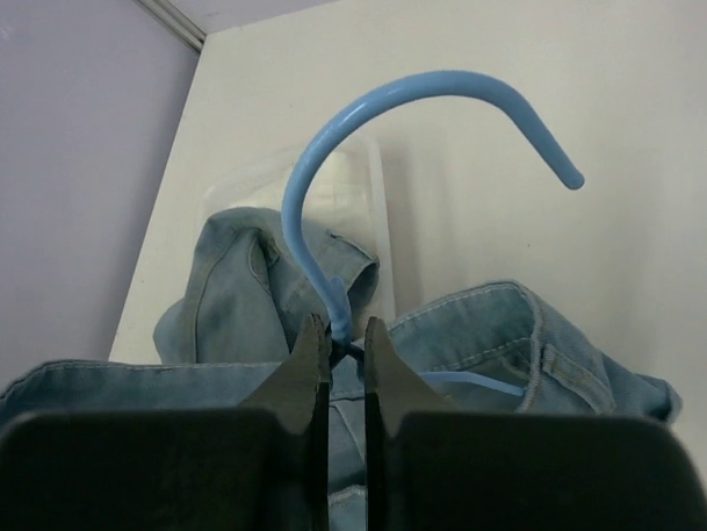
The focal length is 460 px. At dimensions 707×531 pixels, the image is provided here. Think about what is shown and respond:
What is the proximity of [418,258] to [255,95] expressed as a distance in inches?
16.90

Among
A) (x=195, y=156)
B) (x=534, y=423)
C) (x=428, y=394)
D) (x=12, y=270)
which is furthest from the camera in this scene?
(x=195, y=156)

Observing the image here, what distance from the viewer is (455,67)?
0.588 metres

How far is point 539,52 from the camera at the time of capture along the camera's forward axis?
53.7 cm

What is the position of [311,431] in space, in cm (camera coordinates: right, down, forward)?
(-0.6, 2.5, 6.7)

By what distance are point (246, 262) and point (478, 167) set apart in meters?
0.293

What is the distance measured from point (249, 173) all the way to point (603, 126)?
1.348 feet

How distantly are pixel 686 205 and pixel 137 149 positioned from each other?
2.700 ft

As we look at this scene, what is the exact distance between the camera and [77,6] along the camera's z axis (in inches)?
27.83

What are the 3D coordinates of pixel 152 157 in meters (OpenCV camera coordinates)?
(-0.375, -0.202, 0.847)

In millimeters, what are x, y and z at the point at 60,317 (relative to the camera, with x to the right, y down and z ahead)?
(-473, 84, 727)

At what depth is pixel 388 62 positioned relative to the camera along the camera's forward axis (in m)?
0.644

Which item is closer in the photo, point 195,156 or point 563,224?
point 563,224

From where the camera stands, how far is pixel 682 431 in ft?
0.107

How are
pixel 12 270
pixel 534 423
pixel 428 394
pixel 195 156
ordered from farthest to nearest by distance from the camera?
pixel 195 156 → pixel 12 270 → pixel 428 394 → pixel 534 423

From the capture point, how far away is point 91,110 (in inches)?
29.18

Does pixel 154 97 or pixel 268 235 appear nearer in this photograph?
pixel 268 235

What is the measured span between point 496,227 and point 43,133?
0.671 metres

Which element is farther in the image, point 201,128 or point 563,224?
point 201,128

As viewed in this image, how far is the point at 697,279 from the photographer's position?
40.4 cm

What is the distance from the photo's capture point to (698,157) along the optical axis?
43.0 cm

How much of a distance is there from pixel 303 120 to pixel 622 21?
0.425m

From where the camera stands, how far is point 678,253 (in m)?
0.416
